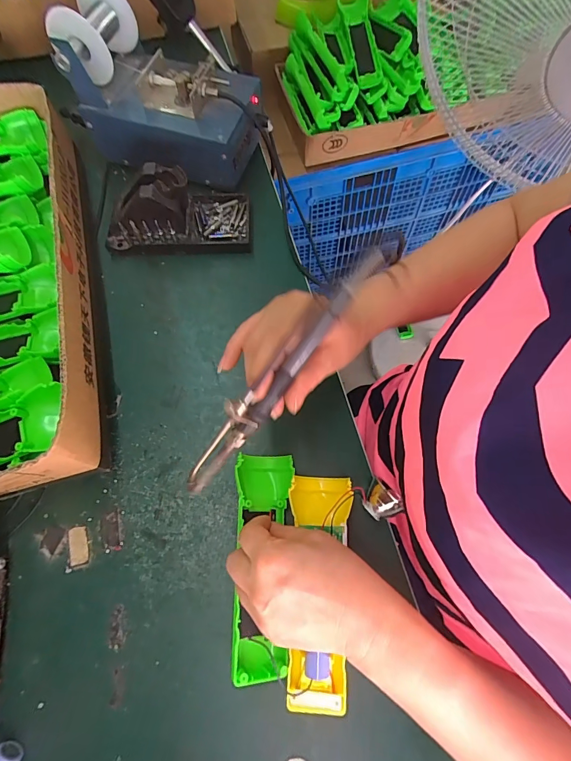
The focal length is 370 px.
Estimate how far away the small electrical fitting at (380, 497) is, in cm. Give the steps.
Opposite edges: (372, 481), (403, 512)
Actual span ≈ 3.6 cm
Span in pixels = √((403 - 372)² + (512 - 481)²) = 44 px
Distance = focal length × actual span / span in pixels = 370 × 3.6 / 44 = 30.3 cm
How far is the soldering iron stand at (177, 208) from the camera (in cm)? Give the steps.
Opposite edges: (109, 222), (251, 220)
Actual span ≈ 15.4 cm
Span in pixels = √((251 - 109)² + (222 - 220)²) = 142 px
Distance = focal length × actual span / span in pixels = 370 × 15.4 / 142 = 40.1 cm
